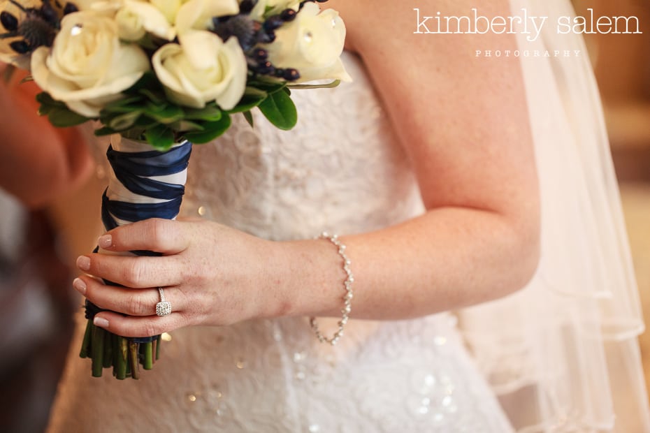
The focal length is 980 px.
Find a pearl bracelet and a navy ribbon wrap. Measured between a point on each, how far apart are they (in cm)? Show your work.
Pearl bracelet: pixel (345, 296), depth ≈ 65.3 cm
Navy ribbon wrap: pixel (145, 187), depth ≈ 57.2 cm
Difference in the image plane ≈ 13.8 cm
Depth difference = 65.3 - 57.2 = 8.1 cm
Distance = √(difference in the image plane² + depth difference²) = √(13.8² + 8.1²) = 16.0 cm
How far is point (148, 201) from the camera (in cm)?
57.9
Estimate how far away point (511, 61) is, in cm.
67.3
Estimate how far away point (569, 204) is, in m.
0.806
